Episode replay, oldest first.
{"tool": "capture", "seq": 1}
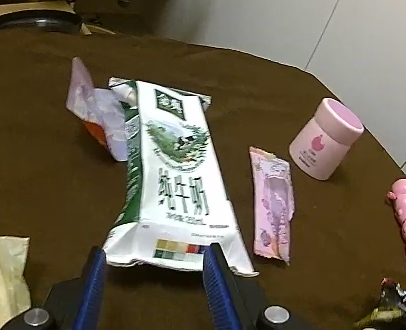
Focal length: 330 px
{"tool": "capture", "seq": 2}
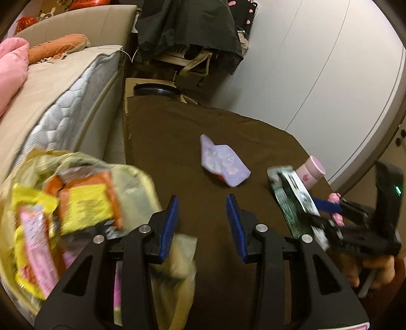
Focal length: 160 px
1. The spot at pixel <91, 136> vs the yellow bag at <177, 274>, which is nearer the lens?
yellow bag at <177, 274>
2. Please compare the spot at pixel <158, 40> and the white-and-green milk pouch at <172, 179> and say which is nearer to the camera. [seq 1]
white-and-green milk pouch at <172, 179>
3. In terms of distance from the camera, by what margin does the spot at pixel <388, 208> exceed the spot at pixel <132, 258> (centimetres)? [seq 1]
19.1
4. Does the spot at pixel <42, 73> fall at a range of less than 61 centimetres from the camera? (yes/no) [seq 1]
Yes
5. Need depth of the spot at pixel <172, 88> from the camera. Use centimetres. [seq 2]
79.5
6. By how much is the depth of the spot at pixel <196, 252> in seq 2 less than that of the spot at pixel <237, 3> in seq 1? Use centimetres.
93.8
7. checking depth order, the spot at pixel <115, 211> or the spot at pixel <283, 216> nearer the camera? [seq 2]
spot at pixel <115, 211>
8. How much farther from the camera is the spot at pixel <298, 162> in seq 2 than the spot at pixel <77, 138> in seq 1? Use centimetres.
15.6
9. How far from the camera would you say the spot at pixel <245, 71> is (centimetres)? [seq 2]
107.9
